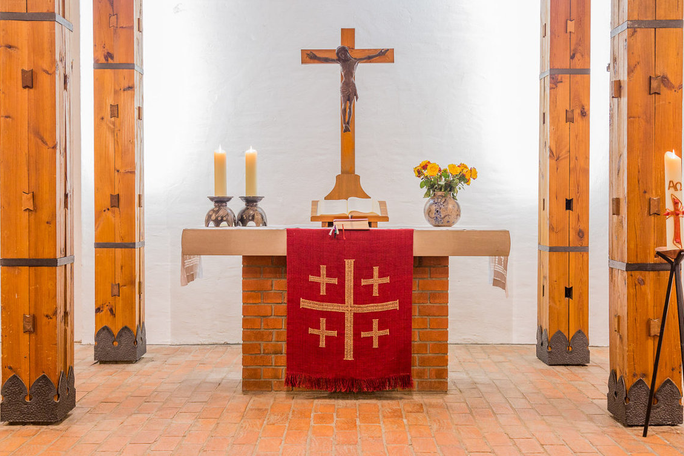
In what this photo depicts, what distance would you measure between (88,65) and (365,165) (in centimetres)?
244

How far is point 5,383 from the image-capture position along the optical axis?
3216mm

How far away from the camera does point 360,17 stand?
5.27m

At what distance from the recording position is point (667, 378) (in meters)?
3.19

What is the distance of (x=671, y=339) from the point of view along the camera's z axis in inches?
126

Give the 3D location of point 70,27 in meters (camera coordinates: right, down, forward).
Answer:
(-1.44, -1.06, 3.38)

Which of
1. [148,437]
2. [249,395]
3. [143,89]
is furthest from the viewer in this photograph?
[143,89]

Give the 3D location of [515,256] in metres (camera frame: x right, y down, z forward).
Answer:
(1.44, 0.24, 5.31)

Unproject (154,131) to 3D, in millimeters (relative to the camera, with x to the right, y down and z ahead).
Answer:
(-1565, -806, 5309)

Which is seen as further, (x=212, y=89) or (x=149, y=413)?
(x=212, y=89)

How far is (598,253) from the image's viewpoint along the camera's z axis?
529cm

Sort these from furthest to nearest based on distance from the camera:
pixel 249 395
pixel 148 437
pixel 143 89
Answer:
pixel 143 89 > pixel 249 395 > pixel 148 437

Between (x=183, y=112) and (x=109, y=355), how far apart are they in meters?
2.04

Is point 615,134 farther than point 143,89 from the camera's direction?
No

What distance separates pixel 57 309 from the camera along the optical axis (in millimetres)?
3228

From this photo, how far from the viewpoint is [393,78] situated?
17.4 feet

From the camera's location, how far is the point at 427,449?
2903 millimetres

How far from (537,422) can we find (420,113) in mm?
2835

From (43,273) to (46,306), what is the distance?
0.17 meters

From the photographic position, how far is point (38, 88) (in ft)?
10.5

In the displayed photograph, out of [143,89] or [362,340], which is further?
[143,89]

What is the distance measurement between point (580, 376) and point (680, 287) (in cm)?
153

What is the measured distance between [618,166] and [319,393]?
2086 mm
